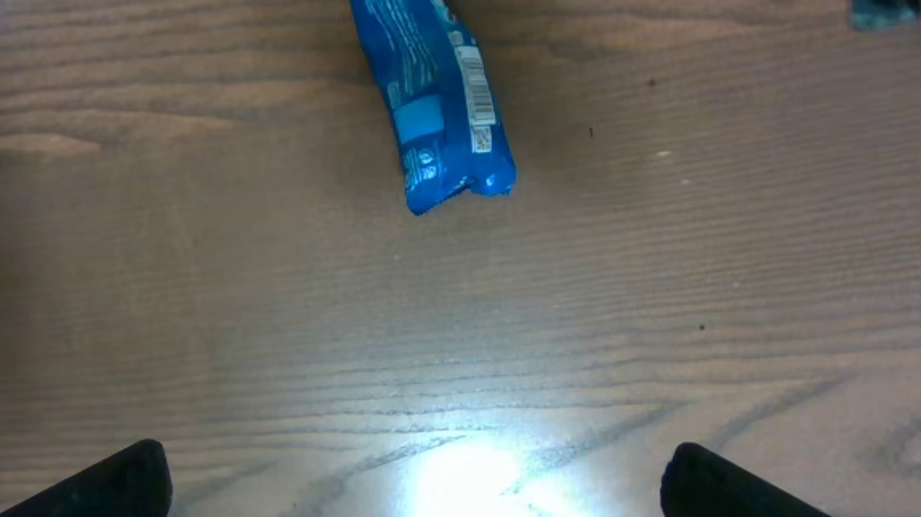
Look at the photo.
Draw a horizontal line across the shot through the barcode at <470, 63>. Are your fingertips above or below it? In the shot, the fingertips are below the barcode at <470, 63>.
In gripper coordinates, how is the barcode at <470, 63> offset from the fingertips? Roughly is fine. In the end effector's own frame, reaching the barcode at <470, 63> takes a move of 1 in to the right, 2 in up and 7 in forward.
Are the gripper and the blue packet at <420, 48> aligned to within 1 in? no
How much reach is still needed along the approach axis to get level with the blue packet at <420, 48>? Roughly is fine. Along the tool axis, the blue packet at <420, 48> sits beyond the tool tip by 7 in.
